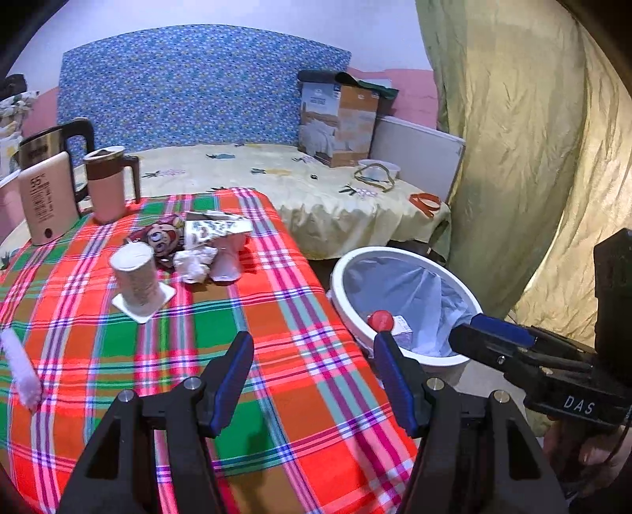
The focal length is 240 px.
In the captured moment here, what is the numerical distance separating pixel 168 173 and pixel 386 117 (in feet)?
4.069

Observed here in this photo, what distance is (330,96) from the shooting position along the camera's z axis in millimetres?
1044

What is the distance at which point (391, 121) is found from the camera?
46.84 inches

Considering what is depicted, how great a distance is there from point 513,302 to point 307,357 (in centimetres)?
107.2

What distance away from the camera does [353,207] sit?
769 mm

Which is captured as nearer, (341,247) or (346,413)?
(346,413)

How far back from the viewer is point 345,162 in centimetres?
129.9

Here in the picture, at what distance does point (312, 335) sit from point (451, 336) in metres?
0.139

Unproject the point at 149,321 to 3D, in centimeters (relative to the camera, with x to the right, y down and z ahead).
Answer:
(-16.5, 4.9, 20.2)

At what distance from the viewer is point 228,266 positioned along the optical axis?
270 mm

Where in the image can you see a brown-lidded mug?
[109, 182]

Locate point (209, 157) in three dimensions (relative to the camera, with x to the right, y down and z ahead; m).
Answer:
(-0.528, -0.589, 1.067)

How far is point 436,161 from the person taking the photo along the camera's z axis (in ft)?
3.342

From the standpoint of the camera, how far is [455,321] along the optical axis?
0.343 metres

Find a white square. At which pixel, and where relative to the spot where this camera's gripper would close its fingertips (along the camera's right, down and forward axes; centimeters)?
(143,316), offset (-17.3, 1.0, 7.4)

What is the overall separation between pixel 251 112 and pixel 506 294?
5.468ft

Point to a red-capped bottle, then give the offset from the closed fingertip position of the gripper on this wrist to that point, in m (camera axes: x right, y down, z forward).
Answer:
(380, 320), offset (0.073, 0.017, 0.119)

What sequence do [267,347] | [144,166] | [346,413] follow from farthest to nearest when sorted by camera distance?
[144,166] > [267,347] > [346,413]

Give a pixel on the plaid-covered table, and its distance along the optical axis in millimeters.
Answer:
[277,316], 246 millimeters

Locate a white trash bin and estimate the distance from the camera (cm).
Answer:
(344,273), 34.0 cm

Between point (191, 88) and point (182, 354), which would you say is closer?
point (182, 354)

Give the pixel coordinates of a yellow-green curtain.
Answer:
[514, 158]

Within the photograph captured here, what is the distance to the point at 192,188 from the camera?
0.701 metres
